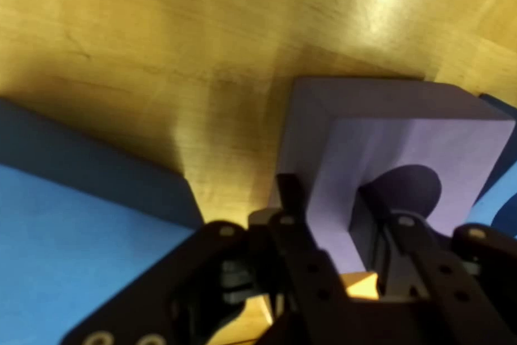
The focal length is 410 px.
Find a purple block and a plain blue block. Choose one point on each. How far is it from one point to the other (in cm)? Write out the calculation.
Purple block: pixel (408, 136), depth ≈ 14.3 cm
Plain blue block: pixel (31, 250), depth ≈ 12.1 cm
Difference in the image plane ≈ 12.6 cm
Depth difference = 14.3 − 12.1 = 2.2 cm
Distance = √(difference in the image plane² + depth difference²) = √(12.6² + 2.2²) = 12.8 cm
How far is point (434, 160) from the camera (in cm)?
15.3
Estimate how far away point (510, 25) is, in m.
0.191
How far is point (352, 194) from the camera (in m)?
0.151
